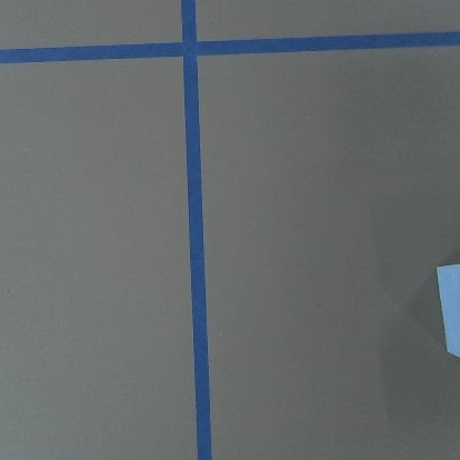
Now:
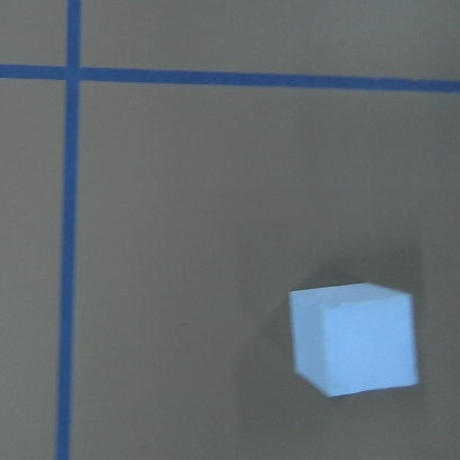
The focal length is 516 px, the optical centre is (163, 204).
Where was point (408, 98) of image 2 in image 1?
out of view
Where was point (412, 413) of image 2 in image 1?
out of view
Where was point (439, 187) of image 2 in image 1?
out of view
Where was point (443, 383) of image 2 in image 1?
out of view
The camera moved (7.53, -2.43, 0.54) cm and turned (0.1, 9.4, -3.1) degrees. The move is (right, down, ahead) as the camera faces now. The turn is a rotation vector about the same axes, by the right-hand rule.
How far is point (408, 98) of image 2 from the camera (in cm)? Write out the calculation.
Match in image 1: out of view, so can't triangulate
Depth ~ 39.5 cm
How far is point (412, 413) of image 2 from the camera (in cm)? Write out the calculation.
Match in image 1: out of view, so can't triangulate
Depth ~ 39.7 cm
